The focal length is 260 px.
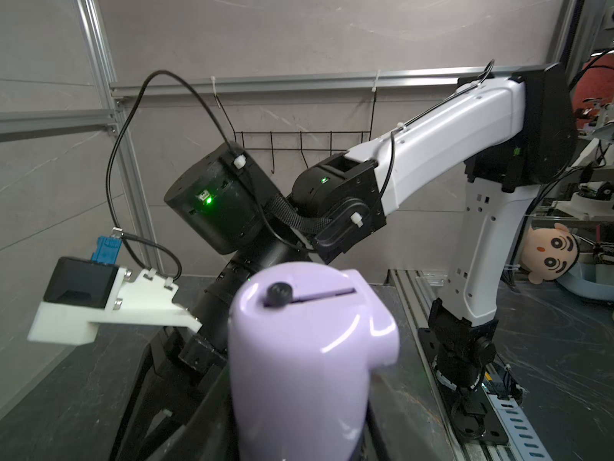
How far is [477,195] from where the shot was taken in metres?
0.34

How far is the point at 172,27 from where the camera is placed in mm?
573

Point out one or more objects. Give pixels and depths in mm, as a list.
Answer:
- flashlight (303, 359): 61 mm
- small black plug (278, 295): 69 mm

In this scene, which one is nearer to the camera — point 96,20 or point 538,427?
point 538,427

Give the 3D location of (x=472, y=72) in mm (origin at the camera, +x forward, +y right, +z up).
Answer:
(555, 358, 322)

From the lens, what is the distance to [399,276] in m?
0.76

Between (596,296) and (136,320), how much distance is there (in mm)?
927

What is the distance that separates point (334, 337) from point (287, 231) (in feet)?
0.51

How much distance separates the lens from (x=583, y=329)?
22.65 inches

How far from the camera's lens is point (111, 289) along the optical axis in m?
0.17

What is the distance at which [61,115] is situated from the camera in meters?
0.50

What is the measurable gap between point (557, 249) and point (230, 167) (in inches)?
31.81

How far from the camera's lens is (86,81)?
56.6cm

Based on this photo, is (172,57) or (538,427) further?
(172,57)

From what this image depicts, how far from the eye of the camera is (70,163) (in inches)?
21.40

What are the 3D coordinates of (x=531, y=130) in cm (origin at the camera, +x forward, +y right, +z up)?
(26.2, 22.6, 9.4)

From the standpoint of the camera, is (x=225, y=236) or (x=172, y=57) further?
(x=172, y=57)

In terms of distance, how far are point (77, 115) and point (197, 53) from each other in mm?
292
